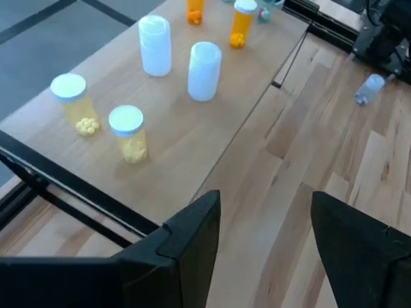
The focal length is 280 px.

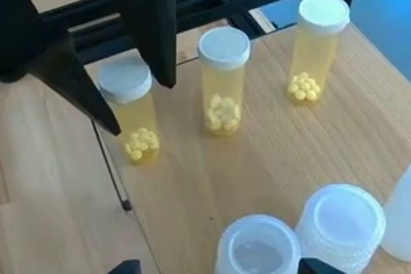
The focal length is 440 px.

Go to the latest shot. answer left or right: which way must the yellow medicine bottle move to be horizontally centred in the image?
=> left
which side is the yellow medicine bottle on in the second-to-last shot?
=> left
